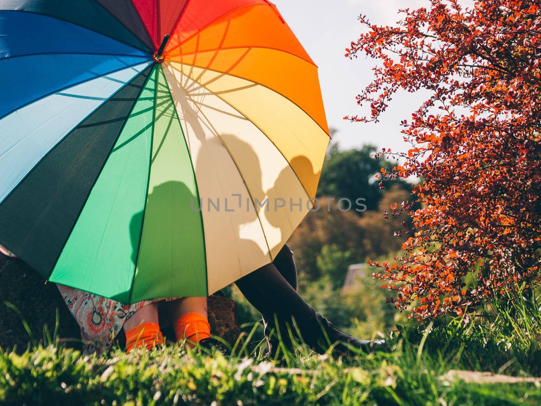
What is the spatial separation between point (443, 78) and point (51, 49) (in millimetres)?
2540

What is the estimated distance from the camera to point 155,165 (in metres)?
2.41

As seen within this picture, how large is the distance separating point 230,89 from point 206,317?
1.39 m

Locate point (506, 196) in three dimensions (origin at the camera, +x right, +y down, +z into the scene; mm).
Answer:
(1646, -45, 3075)

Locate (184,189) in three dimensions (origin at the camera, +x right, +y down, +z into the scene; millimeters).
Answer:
(-471, -76, 2443)

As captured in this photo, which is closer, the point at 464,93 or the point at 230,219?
the point at 230,219

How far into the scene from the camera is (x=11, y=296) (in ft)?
8.94

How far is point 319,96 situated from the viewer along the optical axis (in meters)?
3.14

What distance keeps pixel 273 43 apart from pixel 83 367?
2.12 meters

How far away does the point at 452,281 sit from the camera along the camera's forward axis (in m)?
3.17

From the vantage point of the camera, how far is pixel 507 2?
2.99 m

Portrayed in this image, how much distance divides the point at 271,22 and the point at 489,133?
164 cm

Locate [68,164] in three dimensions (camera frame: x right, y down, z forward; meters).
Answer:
(-1.05, -0.20, 2.32)

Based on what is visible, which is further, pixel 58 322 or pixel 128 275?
pixel 58 322

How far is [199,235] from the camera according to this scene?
241cm

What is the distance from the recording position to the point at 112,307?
8.16 feet

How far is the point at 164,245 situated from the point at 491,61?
2513 millimetres

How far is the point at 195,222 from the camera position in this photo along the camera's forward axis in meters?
2.42

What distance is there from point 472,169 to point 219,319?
2099 mm

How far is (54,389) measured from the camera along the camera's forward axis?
5.56 feet
